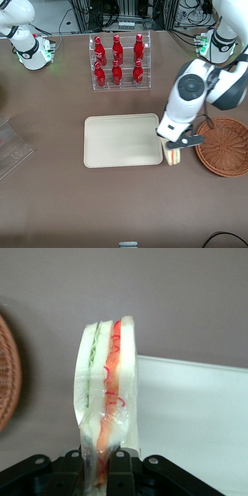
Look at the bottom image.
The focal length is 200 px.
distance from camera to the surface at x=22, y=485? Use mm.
The camera sees the surface at x=22, y=485 at a depth of 93 mm.
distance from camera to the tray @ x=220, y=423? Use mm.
The camera sees the tray @ x=220, y=423 at a depth of 388 mm.
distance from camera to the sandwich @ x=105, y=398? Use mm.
The camera sees the sandwich @ x=105, y=398 at a depth of 149 mm.
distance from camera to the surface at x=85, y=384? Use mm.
The camera sees the surface at x=85, y=384 at a depth of 157 mm.
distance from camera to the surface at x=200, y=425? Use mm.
The camera sees the surface at x=200, y=425 at a depth of 388 mm.
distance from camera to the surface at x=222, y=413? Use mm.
The camera sees the surface at x=222, y=413 at a depth of 386 mm.
